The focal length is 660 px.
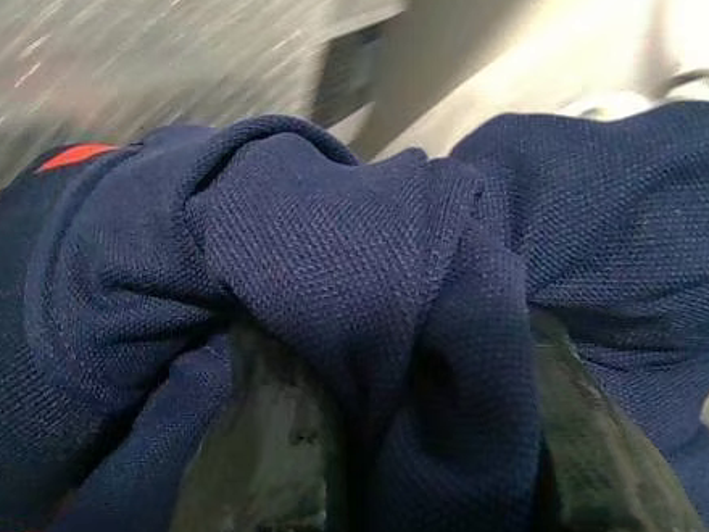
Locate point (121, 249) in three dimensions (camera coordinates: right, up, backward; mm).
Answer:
(-32, 2, -88)

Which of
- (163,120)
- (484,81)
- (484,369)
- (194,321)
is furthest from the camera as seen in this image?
(484,81)

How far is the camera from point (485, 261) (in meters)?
0.07

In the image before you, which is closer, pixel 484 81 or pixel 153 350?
pixel 153 350

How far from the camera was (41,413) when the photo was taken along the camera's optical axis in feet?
0.31

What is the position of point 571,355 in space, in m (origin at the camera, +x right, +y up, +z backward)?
(0.024, -0.010, -0.075)

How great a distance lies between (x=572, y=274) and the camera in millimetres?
87

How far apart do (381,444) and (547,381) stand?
0.060 feet

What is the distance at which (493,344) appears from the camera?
0.212 ft

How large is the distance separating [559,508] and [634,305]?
41mm

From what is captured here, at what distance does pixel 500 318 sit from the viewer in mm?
67

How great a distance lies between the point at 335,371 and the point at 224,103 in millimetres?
172

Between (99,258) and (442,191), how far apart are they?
4.8 centimetres

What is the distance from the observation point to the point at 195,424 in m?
0.09

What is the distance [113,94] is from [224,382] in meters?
0.13

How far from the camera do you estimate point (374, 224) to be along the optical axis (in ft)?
0.23

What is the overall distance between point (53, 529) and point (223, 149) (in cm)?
6.0

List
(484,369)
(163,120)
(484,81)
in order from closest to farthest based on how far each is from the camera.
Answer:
1. (484,369)
2. (163,120)
3. (484,81)

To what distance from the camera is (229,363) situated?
87 millimetres

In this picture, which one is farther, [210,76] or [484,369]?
[210,76]

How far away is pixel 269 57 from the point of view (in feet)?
0.73

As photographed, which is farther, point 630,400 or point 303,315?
point 630,400

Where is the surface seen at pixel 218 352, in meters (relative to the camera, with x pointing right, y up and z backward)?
(-0.019, -0.012, -0.090)
